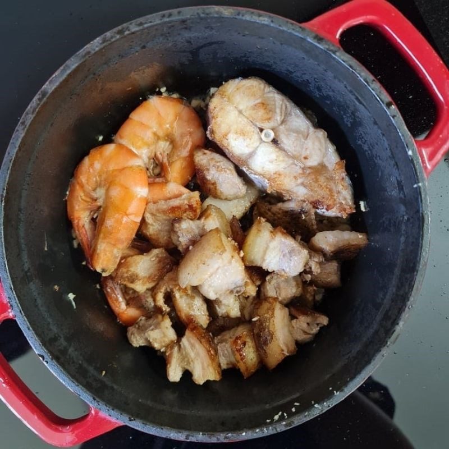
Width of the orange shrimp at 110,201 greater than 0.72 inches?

yep

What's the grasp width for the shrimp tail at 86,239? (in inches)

0.3 inches

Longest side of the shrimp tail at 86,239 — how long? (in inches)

1.1 inches

